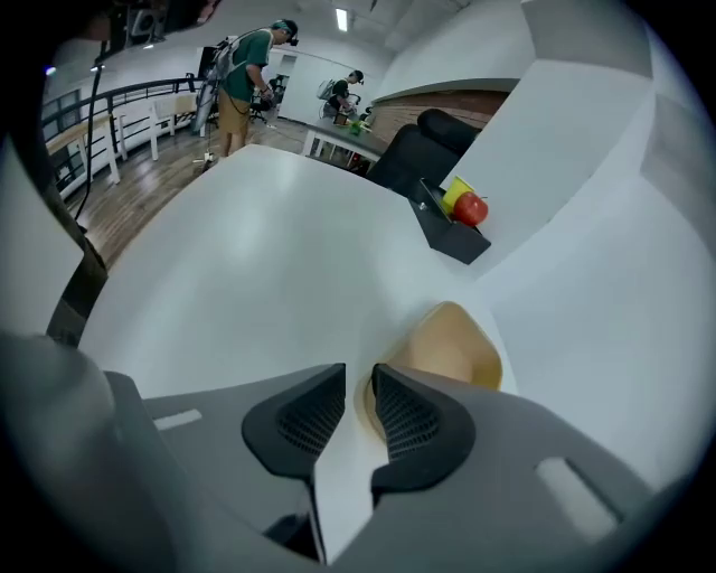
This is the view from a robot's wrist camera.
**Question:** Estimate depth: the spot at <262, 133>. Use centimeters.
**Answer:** about 246.2 cm

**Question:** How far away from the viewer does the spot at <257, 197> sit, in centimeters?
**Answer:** about 24.2 cm

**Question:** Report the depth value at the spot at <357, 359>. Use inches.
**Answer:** about 6.7 in

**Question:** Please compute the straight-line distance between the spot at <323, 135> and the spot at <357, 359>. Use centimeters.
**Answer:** about 125.0 cm

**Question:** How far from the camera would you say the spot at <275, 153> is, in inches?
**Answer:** about 14.2 in

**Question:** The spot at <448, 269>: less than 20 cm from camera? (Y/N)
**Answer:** N

